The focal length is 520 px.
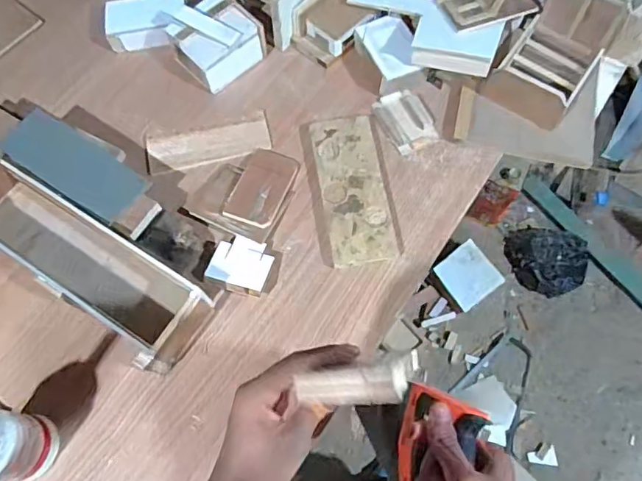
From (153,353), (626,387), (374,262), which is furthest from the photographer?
(626,387)

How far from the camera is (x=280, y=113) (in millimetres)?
852

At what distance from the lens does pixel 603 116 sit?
5.486 ft

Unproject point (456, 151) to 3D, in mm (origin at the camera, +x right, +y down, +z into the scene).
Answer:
(211, -137, 809)

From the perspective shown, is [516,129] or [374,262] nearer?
[374,262]

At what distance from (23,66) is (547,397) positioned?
1.42 metres

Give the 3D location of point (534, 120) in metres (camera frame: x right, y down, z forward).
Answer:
(0.333, -0.186, 0.813)

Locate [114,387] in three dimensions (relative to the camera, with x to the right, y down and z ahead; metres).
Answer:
(-0.272, 0.194, 0.688)

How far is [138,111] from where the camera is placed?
865mm

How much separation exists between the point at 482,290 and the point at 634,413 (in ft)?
1.65

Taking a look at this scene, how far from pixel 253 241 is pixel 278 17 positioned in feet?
1.24

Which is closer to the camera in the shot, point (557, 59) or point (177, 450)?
point (177, 450)

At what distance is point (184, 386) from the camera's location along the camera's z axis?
2.255ft

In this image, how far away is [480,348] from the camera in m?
1.43

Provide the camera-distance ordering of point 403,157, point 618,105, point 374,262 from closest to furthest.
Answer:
point 374,262, point 403,157, point 618,105

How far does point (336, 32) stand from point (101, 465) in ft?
2.39

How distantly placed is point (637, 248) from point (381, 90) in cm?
112.0

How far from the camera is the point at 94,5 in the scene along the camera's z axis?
36.97 inches

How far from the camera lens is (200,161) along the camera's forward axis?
81.9cm

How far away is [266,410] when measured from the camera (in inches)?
15.86

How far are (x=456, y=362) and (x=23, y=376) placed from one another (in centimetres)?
106.5

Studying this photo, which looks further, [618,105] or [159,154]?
[618,105]

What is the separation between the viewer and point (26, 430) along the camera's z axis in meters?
0.59
